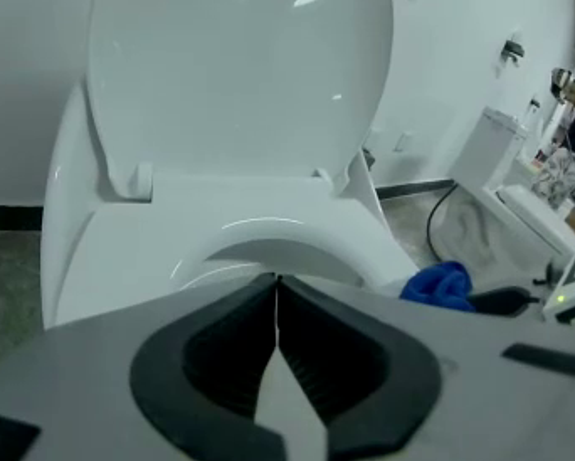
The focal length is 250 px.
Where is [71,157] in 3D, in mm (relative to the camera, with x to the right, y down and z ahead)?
(-199, -54, 183)

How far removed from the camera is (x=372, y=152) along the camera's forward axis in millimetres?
996

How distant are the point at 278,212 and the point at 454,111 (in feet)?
4.336

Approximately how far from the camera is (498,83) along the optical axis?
113.4 cm

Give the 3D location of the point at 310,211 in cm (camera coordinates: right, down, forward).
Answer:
(2.9, -2.4, 32.5)

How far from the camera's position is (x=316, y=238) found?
31.3 cm

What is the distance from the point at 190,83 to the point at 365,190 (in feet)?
0.946

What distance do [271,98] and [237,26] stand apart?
0.308 ft

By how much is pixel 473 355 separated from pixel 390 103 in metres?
0.980

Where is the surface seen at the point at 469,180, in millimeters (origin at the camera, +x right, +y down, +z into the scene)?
(757, -162, 927)

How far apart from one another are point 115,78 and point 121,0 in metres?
0.072

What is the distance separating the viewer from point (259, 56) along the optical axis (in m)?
0.237

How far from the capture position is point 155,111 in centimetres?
21.8

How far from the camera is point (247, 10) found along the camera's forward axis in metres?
0.199

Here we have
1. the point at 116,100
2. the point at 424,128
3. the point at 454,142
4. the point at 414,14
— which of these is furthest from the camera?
the point at 454,142

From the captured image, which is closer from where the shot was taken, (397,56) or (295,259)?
(295,259)

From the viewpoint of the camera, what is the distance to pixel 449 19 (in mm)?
639

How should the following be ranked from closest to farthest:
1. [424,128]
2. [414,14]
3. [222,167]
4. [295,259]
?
1. [222,167]
2. [295,259]
3. [414,14]
4. [424,128]

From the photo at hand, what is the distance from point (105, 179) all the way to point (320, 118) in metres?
0.273

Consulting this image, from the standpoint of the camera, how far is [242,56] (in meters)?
0.229

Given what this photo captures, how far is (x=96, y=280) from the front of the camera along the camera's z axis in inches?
7.04

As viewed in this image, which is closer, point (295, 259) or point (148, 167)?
point (148, 167)

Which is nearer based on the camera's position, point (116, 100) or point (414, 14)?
point (116, 100)
